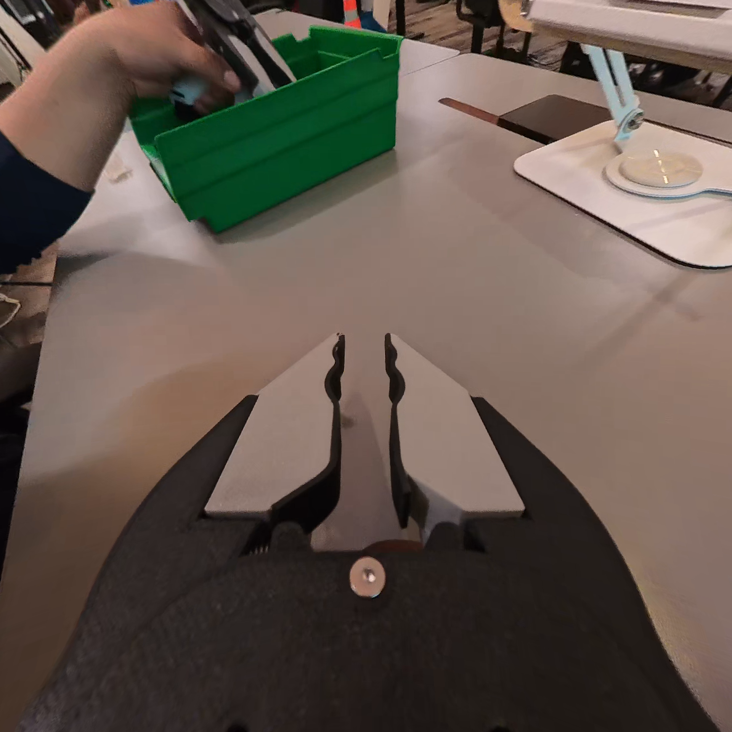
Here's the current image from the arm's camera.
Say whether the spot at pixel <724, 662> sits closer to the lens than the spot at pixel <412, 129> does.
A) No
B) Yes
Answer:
B) Yes
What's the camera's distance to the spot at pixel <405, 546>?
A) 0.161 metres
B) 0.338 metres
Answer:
A) 0.161 metres
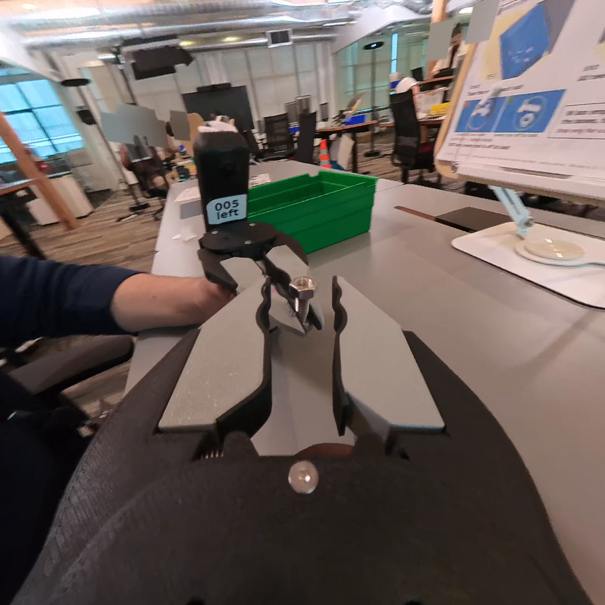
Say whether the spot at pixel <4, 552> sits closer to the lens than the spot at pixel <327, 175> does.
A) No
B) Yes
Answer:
B) Yes
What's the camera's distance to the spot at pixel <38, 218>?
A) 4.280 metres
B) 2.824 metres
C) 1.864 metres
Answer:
A) 4.280 metres
